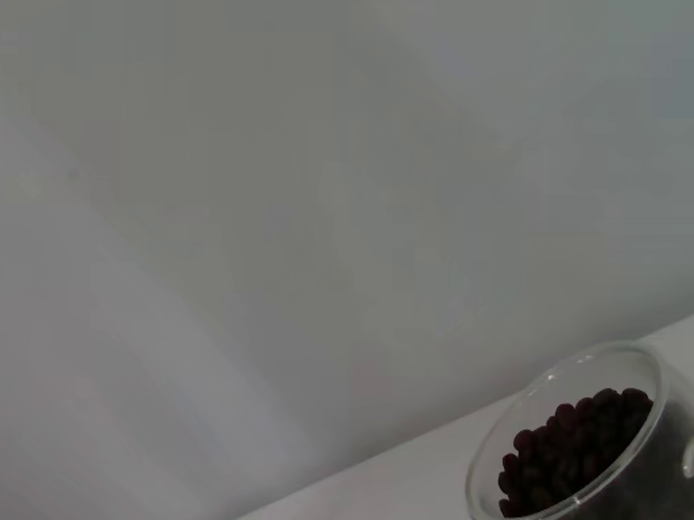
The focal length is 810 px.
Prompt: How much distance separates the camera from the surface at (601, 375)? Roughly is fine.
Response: 316 millimetres

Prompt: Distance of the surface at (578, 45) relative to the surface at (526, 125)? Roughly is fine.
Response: 50 millimetres

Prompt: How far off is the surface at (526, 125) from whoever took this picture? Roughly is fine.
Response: 435 millimetres

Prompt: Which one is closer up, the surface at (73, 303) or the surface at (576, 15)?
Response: the surface at (576, 15)

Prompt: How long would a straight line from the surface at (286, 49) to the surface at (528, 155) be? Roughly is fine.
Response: 146 millimetres

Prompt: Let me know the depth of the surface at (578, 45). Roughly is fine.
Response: 404 millimetres

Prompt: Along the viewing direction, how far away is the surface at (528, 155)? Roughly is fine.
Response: 444 millimetres

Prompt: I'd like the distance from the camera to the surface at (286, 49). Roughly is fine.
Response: 454 millimetres

